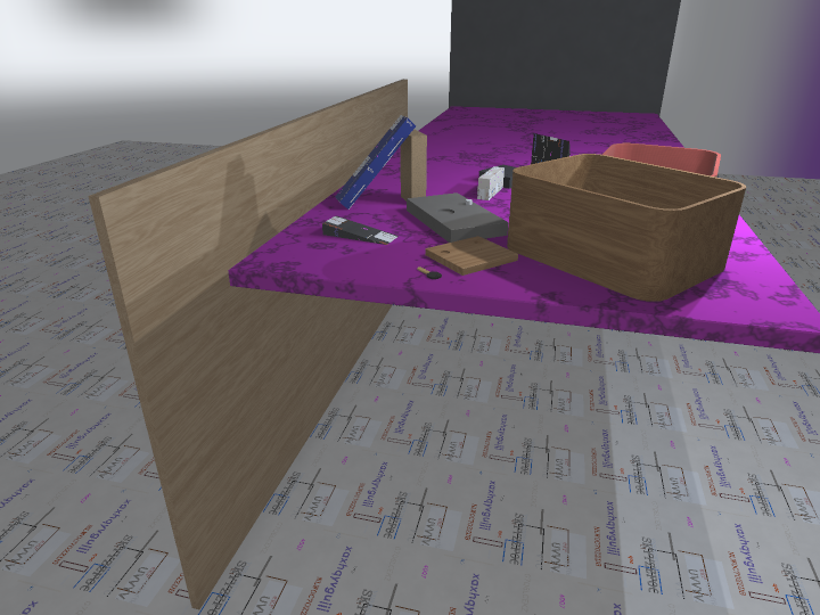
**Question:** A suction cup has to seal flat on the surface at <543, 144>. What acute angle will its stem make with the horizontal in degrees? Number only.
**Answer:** 0

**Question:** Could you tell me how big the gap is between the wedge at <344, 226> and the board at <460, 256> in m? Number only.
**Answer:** 0.082

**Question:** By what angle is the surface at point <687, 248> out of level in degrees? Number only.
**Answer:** 90

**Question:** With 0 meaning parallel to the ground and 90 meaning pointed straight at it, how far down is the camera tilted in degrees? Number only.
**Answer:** 27

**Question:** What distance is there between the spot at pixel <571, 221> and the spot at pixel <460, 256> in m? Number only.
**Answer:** 0.180

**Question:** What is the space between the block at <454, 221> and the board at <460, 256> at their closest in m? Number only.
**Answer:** 0.012

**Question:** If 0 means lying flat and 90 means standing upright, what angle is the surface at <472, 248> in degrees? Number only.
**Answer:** 1

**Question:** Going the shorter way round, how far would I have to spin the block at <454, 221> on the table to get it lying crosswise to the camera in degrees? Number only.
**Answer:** 68

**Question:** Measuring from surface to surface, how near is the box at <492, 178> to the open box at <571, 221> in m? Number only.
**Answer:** 0.210

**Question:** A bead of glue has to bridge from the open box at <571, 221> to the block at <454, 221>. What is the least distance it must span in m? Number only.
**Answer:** 0.029

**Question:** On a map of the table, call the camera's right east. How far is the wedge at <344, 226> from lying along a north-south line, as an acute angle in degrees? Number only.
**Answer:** 66

